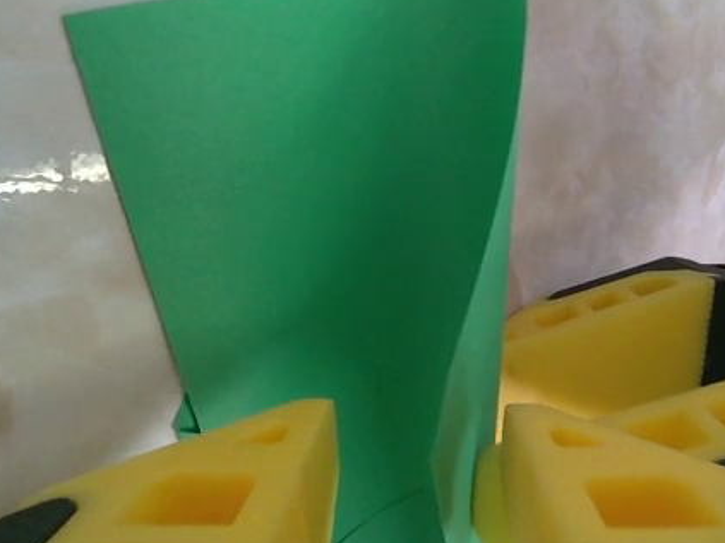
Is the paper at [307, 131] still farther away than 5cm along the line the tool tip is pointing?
no
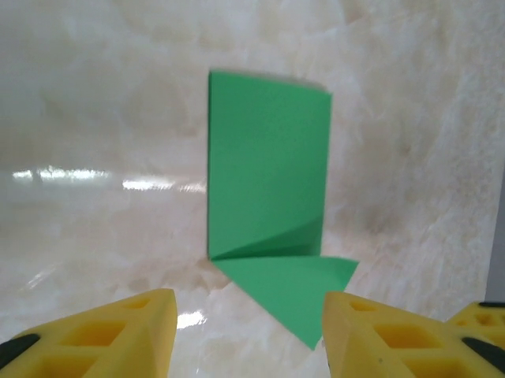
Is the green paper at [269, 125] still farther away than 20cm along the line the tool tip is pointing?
no
